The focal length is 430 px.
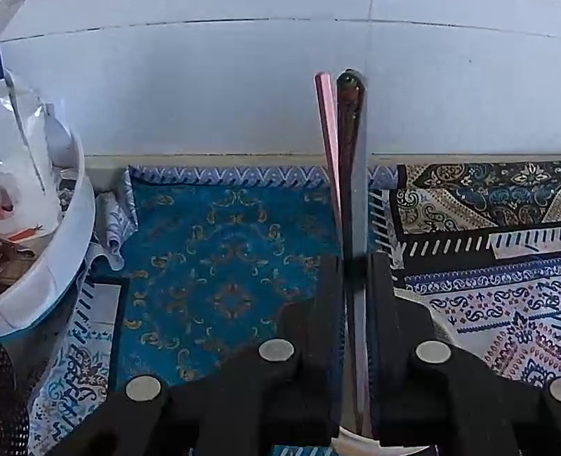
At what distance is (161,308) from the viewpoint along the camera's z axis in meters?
0.339

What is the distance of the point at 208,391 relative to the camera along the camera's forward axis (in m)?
0.077

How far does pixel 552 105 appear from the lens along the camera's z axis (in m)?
0.304

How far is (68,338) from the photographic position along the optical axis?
323 millimetres

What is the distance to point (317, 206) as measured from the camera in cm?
38.9

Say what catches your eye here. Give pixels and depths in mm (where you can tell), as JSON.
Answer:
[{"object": "tub", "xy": [34, 289], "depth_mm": 242}, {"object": "dark handle", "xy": [354, 156], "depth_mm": 113}, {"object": "pink stick", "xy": [329, 128]}]

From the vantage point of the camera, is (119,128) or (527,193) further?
(527,193)

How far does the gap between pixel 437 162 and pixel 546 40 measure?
0.140 meters

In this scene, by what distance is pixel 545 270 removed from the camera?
33.2 centimetres

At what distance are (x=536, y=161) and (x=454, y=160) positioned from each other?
0.264ft

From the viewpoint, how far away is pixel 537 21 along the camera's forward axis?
24.3cm

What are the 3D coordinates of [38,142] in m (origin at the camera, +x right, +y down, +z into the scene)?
(-0.149, -0.044, 0.228)

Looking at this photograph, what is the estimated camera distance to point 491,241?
35.6 centimetres

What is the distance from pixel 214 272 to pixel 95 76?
184 mm

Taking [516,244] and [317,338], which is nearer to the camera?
[317,338]

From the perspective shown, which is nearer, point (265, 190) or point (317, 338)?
point (317, 338)

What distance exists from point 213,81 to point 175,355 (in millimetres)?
208

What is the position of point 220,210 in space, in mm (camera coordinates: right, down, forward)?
(-55, -15, 392)
